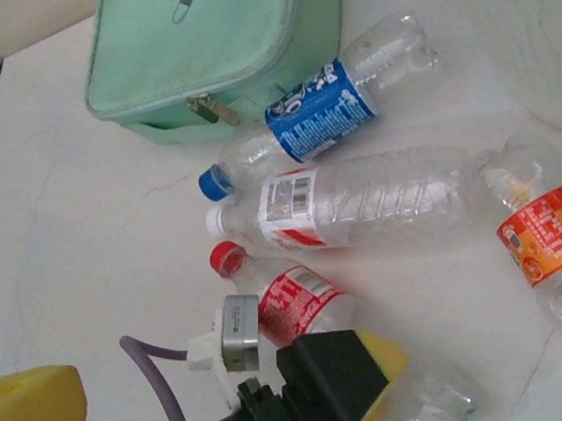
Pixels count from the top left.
(1) Calling sorted(objects, key=lambda o: o.y) on pixel coordinates with y pointing down, which is last, the blue bottle @ <319, 111> or the white bottle @ <358, 205>?
[a] the blue bottle [b] the white bottle
Solution: [b]
(2) If the image were rotated 180 degrees, which side of the blue bottle @ <319, 111> would the orange bottle @ <550, 236> be on, right or left?
[a] left [b] right
Solution: [a]
(3) Suppose the image is cut in two down the middle and only the right piece is saved. Is the orange bottle @ <550, 236> in the saved piece?
[a] yes [b] no
Solution: [a]
